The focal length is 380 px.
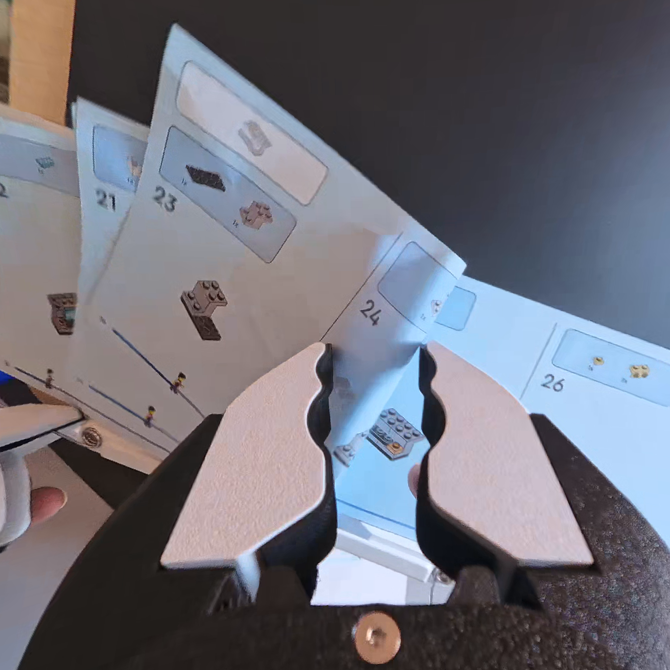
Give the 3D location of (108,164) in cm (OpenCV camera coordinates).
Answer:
(-9.3, -7.0, 18.0)

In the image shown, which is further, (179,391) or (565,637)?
(179,391)

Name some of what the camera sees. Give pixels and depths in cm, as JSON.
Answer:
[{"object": "dark panel", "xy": [513, 89], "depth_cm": 14.5}, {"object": "booklet", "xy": [218, 261], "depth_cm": 16.3}]

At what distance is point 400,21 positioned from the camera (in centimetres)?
15.2

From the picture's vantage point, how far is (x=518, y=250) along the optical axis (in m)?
0.151

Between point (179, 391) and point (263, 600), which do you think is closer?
point (263, 600)

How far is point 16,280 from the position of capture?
0.700 feet

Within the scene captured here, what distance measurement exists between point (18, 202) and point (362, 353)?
17.5cm

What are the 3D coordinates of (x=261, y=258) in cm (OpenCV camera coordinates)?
(-2.7, -2.8, 15.5)

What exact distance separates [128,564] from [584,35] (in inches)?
8.01

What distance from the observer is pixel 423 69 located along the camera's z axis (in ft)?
0.498

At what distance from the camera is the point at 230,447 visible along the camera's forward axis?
85mm

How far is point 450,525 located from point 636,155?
6.14 inches

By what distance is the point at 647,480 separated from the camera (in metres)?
0.148

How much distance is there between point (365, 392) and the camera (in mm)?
148

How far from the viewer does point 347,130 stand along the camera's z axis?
16.2cm

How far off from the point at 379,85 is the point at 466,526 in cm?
16.0
